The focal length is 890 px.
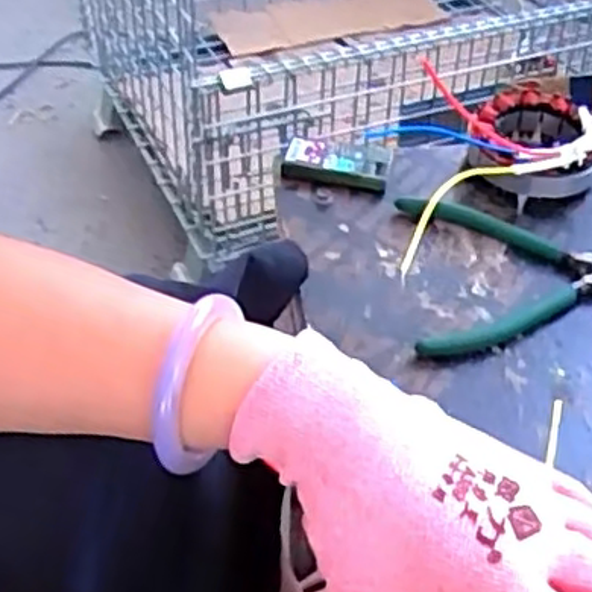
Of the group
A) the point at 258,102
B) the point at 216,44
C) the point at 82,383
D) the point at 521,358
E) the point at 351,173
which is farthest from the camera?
the point at 216,44

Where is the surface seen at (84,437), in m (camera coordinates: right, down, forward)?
(-0.087, 0.058, 0.376)

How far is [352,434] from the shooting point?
0.305 metres

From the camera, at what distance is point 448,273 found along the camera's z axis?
501 mm

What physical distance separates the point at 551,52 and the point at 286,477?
1.059 meters

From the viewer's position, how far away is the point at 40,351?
0.350 m

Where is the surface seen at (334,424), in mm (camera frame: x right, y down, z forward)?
(13, 44, 307)

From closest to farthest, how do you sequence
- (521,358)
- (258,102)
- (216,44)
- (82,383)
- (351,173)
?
(82,383), (521,358), (351,173), (258,102), (216,44)

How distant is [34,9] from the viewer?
1938 mm

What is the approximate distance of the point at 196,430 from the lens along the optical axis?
34.1cm

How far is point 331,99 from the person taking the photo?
1094 mm

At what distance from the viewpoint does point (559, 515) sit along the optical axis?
31.8cm

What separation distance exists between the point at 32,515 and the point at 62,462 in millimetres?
25

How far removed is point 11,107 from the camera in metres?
1.637

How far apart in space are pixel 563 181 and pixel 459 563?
0.304 metres

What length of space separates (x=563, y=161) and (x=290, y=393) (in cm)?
28.5

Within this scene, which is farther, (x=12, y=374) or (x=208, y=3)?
(x=208, y=3)

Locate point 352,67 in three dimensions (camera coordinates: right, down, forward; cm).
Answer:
(7.1, -28.4, 108.8)

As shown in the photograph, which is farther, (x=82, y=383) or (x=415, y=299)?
(x=415, y=299)

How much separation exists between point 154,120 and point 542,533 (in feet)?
3.713

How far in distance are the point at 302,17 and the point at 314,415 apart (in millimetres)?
1478

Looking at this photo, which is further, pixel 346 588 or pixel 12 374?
pixel 12 374

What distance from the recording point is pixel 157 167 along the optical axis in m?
1.311
